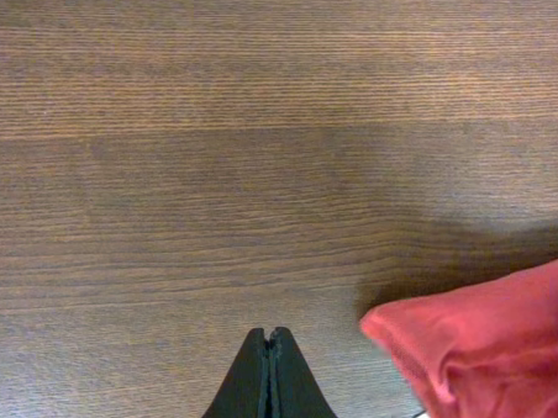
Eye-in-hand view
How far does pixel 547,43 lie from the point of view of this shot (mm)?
Depth: 281 millimetres.

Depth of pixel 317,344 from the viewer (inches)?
Its depth is about 10 inches.

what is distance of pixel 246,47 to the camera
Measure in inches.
Pixel 246,47 sits about 10 inches away.

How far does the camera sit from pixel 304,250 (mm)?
That's 262 millimetres.

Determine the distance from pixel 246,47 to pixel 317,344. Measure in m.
About 0.20 metres.

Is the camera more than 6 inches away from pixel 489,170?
Yes.

